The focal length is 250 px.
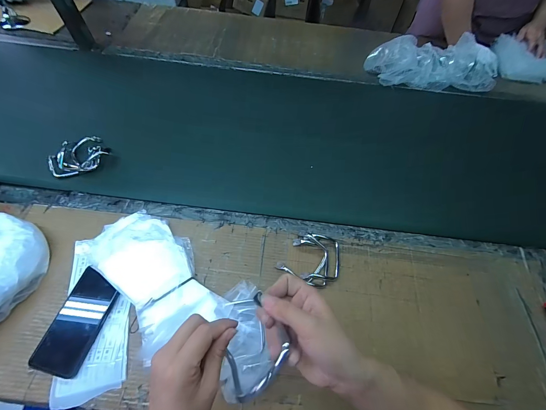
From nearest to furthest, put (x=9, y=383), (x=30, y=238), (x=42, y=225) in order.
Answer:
(x=9, y=383)
(x=30, y=238)
(x=42, y=225)

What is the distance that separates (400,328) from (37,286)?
25.88 inches

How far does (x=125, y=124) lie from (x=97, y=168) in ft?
0.409

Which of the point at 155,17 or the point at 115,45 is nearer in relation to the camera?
the point at 115,45

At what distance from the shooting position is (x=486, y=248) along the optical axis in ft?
1.720

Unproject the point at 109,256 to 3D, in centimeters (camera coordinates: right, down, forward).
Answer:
(-29.7, 9.3, 45.6)

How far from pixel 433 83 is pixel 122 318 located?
3.295 ft

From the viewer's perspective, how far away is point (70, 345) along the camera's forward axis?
0.403 m

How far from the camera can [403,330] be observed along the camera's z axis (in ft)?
1.465

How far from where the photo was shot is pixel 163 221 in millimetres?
510

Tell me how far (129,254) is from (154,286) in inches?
3.11

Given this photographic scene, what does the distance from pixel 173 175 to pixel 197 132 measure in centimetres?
13.7

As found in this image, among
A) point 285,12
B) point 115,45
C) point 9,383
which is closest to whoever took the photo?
point 9,383

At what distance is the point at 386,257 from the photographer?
0.513m

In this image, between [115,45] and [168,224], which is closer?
[168,224]

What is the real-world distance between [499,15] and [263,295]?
4.075 ft

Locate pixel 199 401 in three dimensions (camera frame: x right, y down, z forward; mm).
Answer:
(-71, 189, 242)

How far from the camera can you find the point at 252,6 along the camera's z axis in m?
1.972

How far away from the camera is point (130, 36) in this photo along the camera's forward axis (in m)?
0.855

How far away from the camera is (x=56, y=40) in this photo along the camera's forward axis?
0.826 m

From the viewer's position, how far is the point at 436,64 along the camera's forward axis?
77.8 centimetres

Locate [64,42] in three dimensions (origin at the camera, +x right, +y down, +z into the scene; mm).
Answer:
(-680, -531, 822)

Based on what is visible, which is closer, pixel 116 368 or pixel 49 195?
pixel 116 368
